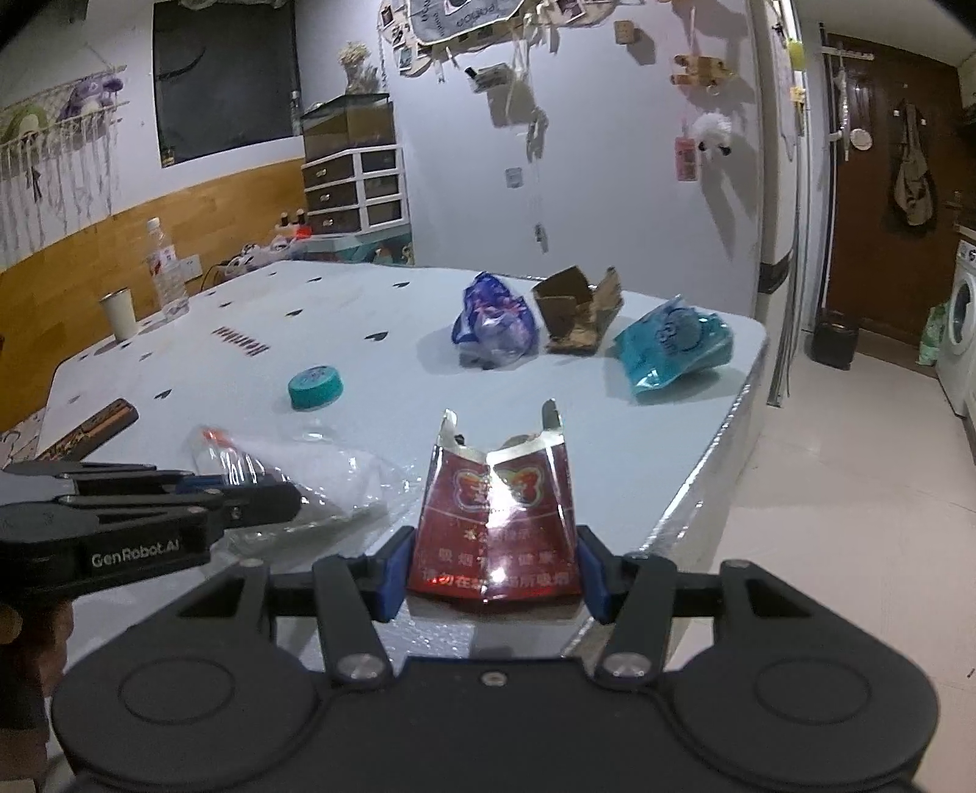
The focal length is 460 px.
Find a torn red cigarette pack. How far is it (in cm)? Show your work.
Pixel: (498, 524)
Edge pixels: (420, 512), (571, 499)
Apparent size = √((571 − 420)² + (512 − 499)²) = 152 px
Actual size ≈ 4.5 cm
Depth = focal length × actual size ÷ apparent size = 460 × 4.5 ÷ 152 = 13.6 cm
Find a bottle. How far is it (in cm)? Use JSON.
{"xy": [163, 269], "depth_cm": 69.9}
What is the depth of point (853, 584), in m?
0.87
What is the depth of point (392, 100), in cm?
121.9
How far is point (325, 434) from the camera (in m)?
0.32
